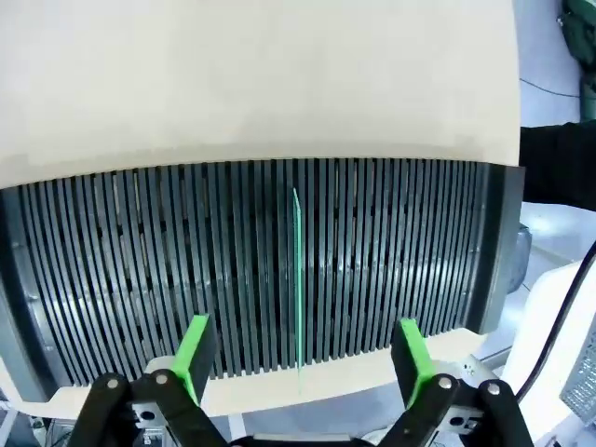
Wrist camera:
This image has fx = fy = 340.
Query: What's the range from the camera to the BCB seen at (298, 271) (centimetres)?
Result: Approximately 24.3 cm.
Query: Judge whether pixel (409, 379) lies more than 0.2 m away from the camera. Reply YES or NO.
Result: NO
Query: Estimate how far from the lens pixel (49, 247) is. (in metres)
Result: Roughly 0.196 m.
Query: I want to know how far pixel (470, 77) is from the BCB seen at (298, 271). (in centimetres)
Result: I'd say 25.4 cm.
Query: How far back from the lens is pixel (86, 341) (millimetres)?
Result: Roughly 221 mm.
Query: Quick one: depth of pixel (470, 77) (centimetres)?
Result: About 27.7 cm from the camera.
